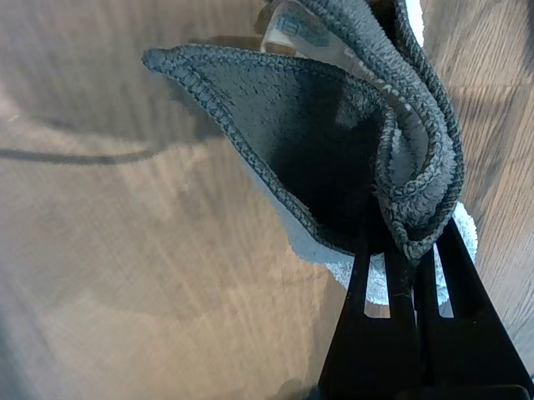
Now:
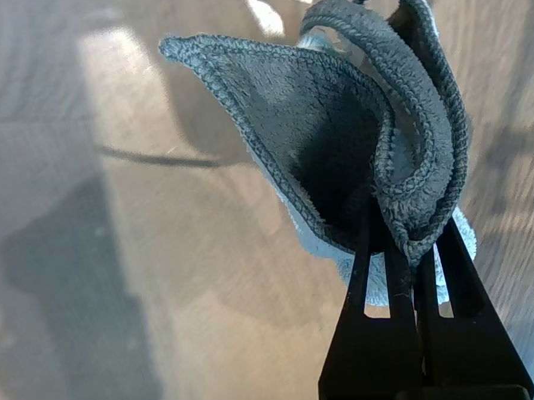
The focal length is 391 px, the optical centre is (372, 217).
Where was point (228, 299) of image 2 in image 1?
[118, 295]
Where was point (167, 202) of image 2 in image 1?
[17, 186]
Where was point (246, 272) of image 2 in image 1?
[138, 263]
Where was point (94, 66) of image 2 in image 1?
out of view
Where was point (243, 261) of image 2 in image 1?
[132, 251]
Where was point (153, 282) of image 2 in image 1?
[10, 285]
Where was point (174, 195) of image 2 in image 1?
[26, 176]
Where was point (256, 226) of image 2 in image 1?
[145, 210]
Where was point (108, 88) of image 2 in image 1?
out of view
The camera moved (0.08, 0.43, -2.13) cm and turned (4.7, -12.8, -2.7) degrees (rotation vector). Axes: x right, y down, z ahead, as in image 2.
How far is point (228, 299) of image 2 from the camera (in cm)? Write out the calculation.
Same point in image 1: (118, 295)
Lens distortion: small
With the camera's turn undone = (118, 295) rotated by (-4.7, 12.8, 2.7) degrees = (221, 310)
Disparity in y = 310 − 299 = 11 px
Pixels from centre = 310 − 217 = 93 px
Depth = (focal length × move down − pixels from centre × move ahead) ÷ disparity = (391 × 0.43 − 93 × (-2.13)) ÷ 11 = (168.13 − (-198.09)) ÷ 11 = 366.22 ÷ 11 = 33.3 cm
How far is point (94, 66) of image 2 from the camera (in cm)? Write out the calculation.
Same point in image 1: out of view, so can't triangulate
Depth by eye ≈ 22.0 cm
